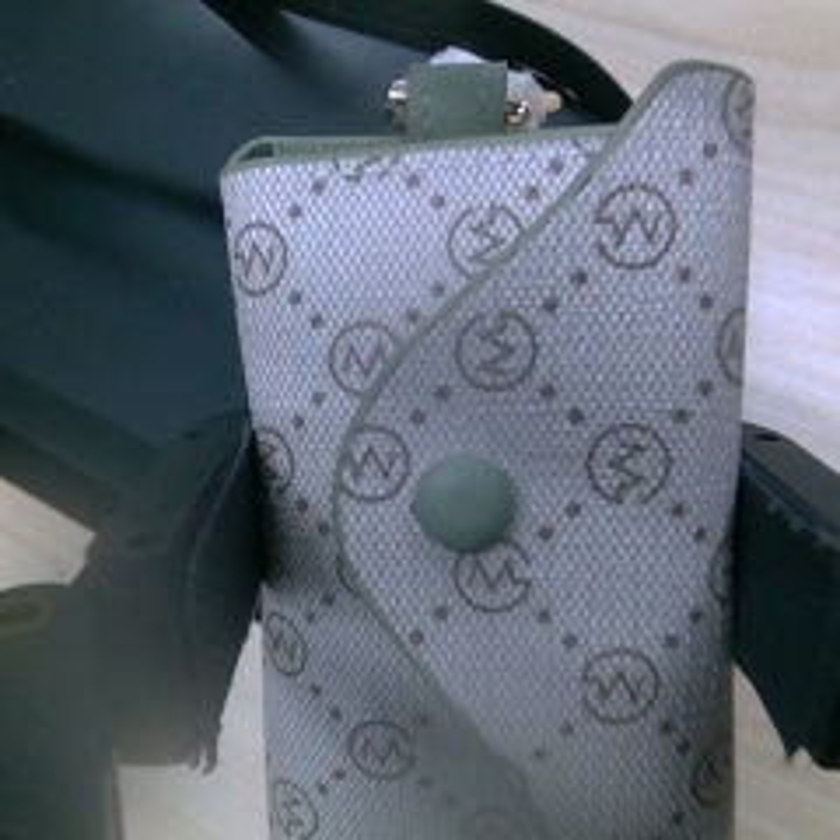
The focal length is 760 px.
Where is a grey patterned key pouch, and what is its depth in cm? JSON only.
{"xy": [495, 474], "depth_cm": 7.7}
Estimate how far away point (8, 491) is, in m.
0.239
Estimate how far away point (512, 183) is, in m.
0.075
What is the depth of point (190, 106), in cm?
21.9
